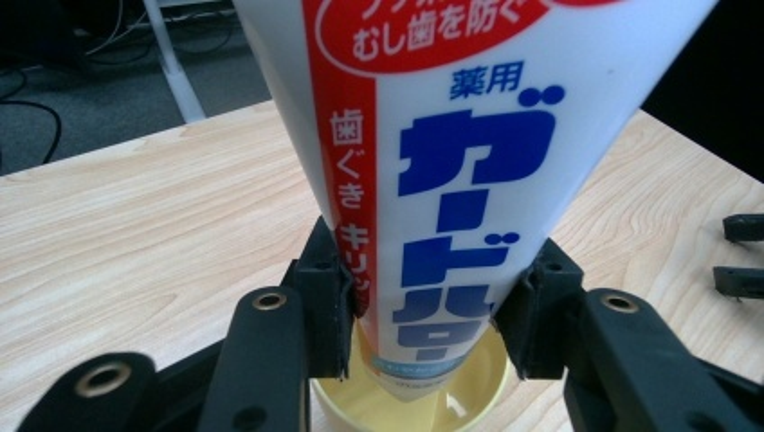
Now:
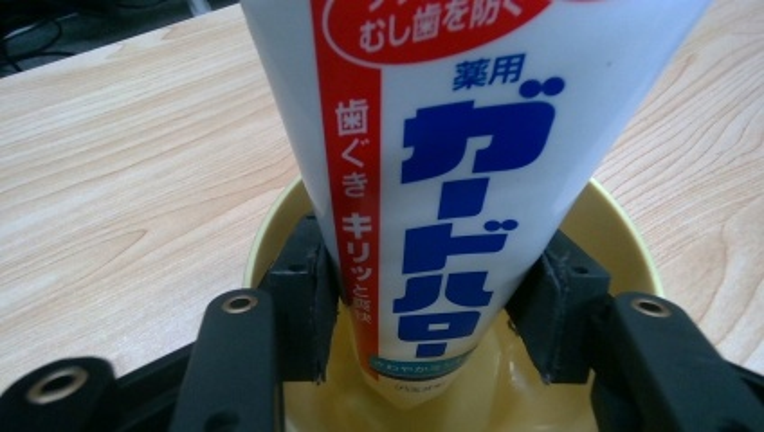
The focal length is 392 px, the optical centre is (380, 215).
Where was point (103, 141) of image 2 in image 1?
[135, 221]
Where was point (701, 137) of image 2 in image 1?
[578, 229]
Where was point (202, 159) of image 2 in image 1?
[218, 238]
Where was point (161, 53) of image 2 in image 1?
[179, 148]
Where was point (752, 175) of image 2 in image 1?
[608, 257]
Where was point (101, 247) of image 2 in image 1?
[140, 308]
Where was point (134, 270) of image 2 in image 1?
[168, 327]
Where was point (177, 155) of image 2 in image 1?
[198, 234]
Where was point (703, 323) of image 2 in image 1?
hidden
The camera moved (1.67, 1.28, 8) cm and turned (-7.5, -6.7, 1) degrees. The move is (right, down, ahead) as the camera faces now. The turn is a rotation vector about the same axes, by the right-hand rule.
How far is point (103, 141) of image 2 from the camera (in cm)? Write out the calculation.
Same point in image 1: (135, 221)
Lens distortion: small
Corrected for the turn = (135, 221) rotated by (7.5, 6.7, -1) degrees = (193, 174)
Disparity in x = 193 - 103 = 90 px
Pixels from centre = 193 - 380 = -187 px
Depth = (focal length * move right - pixels from centre * move ahead) / disparity = (392 * 1.67 - (-187) * 8) / 90 = (654.64 - (-1496)) / 90 = 2150.64 / 90 = 23.9 cm
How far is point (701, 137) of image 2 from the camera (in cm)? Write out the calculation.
Same point in image 1: (578, 229)
Lens distortion: small
Corrected for the turn = (578, 229) rotated by (7.5, 6.7, -1) degrees = (640, 173)
Disparity in x = 640 - 701 = -61 px
Pixels from centre = 640 - 380 = 260 px
Depth = (focal length * move right - pixels from centre * move ahead) / disparity = (392 * 1.67 - 260 * 8) / (-61) = (654.64 - 2080) / (-61) = -1425.36 / (-61) = 23.4 cm
